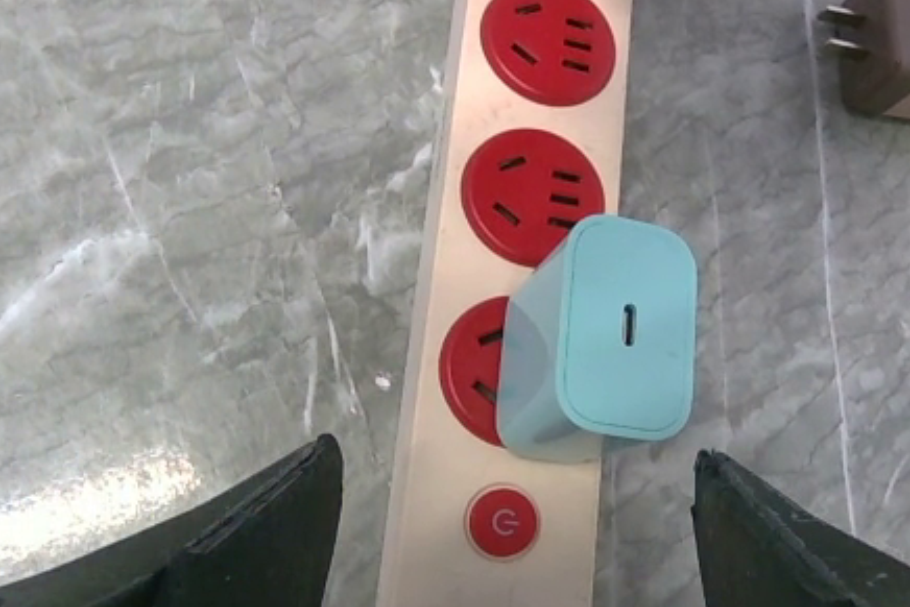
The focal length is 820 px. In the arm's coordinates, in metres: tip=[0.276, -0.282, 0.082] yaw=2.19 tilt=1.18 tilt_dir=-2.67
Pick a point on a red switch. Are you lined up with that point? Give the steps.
Red switch: at (501, 514)
Going straight down, the gripper lands at: (470, 489)
Offset right in the picture ~ 0.007 m
Offset up in the picture ~ -0.005 m
Picture right, in the arm's axes = (cos(yaw), sin(yaw)) = (cos(2.19), sin(2.19)) = (-0.580, 0.814)
Picture up, in the arm's axes = (-sin(yaw), cos(yaw)) = (-0.814, -0.580)
Move = offset right * picture right + offset up * picture up = 0.007 * (-0.580, 0.814) + (-0.005) * (-0.814, -0.580) = (0.000, 0.009) m
Target = tip + move = (0.276, -0.282) + (0.000, 0.009) = (0.276, -0.273) m
Distance to move = sqrt(0.000**2 + 0.009**2) = 0.009 m
Lined up (within 0.02 m)? 0.009 < 0.02, so yes
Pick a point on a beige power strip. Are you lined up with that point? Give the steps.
Beige power strip: at (456, 603)
Going straight down, the gripper lands at: (470, 489)
Offset right in the picture ~ -0.001 m
Offset up in the picture ~ -0.025 m
Picture right, in the arm's axes = (cos(yaw), sin(yaw)) = (cos(2.19), sin(2.19)) = (-0.580, 0.814)
Picture up, in the arm's axes = (-sin(yaw), cos(yaw)) = (-0.814, -0.580)
Move = offset right * picture right + offset up * picture up = -0.001 * (-0.580, 0.814) + (-0.025) * (-0.814, -0.580) = (0.021, 0.014) m
Target = tip + move = (0.276, -0.282) + (0.021, 0.014) = (0.297, -0.268) m
Distance to move = sqrt(0.021**2 + 0.014**2) = 0.025 m
Lined up (within 0.02 m)? 0.025 >= 0.02, so no
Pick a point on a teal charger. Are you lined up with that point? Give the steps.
Teal charger: at (600, 322)
Going straight down, the gripper lands at: (470, 489)
Offset right in the picture ~ 0.013 m
Offset up in the picture ~ 0.025 m
Picture right, in the arm's axes = (cos(yaw), sin(yaw)) = (cos(2.19), sin(2.19)) = (-0.580, 0.814)
Picture up, in the arm's axes = (-sin(yaw), cos(yaw)) = (-0.814, -0.580)
Move = offset right * picture right + offset up * picture up = 0.013 * (-0.580, 0.814) + 0.025 * (-0.814, -0.580) = (-0.028, -0.004) m
Target = tip + move = (0.276, -0.282) + (-0.028, -0.004) = (0.248, -0.286) m
Distance to move = sqrt((-0.028)**2 + (-0.004)**2) = 0.028 m
Lined up (within 0.02 m)? 0.028 >= 0.02, so no
